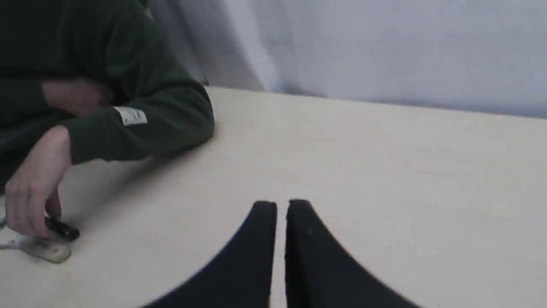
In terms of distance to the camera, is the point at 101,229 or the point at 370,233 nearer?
the point at 370,233

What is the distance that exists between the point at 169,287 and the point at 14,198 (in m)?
0.238

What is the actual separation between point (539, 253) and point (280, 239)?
29.2cm

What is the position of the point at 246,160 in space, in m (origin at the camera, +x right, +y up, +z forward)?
(-0.047, -0.028, 0.669)

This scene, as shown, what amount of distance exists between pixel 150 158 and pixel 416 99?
0.519 metres

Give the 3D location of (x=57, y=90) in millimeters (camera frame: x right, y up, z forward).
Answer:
(-408, 102, 725)

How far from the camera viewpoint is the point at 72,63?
703mm

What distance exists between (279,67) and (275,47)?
0.047 m

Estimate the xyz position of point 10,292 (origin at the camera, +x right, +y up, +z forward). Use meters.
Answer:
(-0.354, -0.199, 0.513)

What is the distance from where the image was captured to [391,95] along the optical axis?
74.7cm

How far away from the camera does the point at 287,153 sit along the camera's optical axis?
666mm

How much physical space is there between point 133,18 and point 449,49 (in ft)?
1.785

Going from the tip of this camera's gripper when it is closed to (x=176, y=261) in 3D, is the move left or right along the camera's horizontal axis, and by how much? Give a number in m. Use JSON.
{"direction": "left", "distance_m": 0.130}

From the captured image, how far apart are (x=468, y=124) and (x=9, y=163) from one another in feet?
2.760

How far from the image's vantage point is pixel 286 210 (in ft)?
1.796

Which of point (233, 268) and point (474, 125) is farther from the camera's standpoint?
point (474, 125)

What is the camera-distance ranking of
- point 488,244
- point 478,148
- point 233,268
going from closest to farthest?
point 233,268 < point 488,244 < point 478,148

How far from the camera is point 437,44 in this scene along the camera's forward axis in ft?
2.125

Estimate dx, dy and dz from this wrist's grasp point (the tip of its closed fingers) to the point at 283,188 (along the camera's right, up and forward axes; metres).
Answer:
(0.013, -0.041, 0.466)

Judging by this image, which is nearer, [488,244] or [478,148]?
[488,244]

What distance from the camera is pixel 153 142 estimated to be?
61.7 centimetres

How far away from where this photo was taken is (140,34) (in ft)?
2.227

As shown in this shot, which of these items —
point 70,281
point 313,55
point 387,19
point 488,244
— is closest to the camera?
point 488,244

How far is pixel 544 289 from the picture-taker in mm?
382

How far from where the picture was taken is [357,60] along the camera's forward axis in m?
0.731

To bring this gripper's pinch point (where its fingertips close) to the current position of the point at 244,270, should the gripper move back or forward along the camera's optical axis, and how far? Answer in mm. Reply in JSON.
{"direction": "back", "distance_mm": 45}

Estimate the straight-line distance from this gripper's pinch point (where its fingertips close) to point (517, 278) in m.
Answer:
0.392
